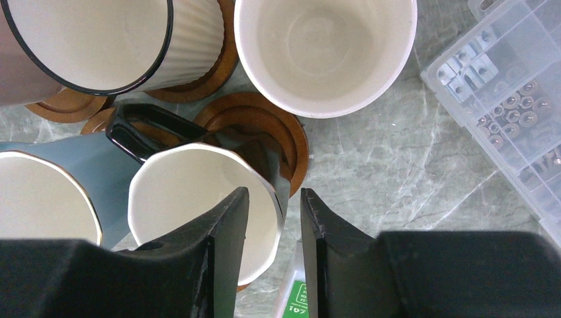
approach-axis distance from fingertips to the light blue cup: 0.3 inches
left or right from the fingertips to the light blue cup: left
